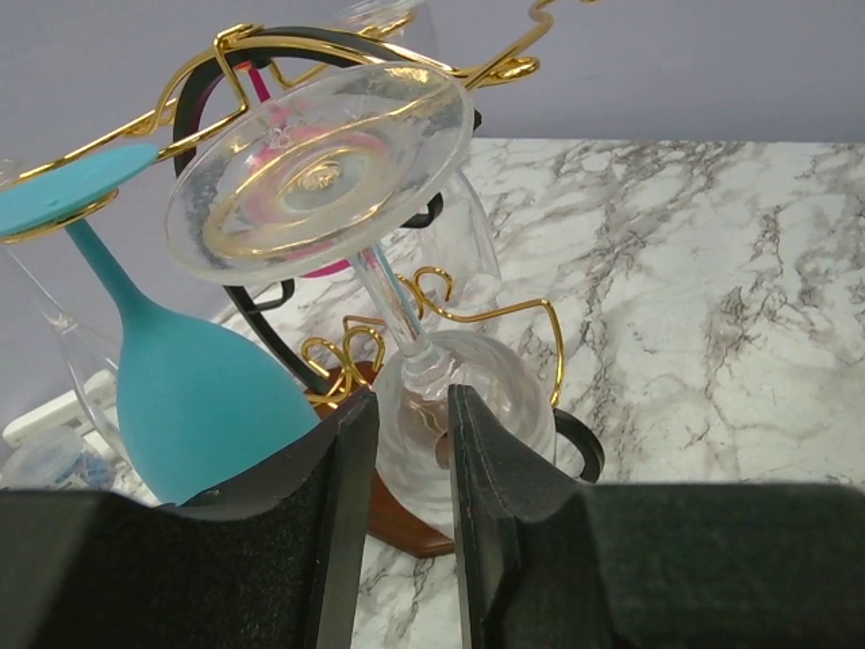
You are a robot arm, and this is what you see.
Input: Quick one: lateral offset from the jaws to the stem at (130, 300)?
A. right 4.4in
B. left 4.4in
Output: B
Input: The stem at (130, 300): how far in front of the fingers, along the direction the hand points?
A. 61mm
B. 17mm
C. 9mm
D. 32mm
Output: A
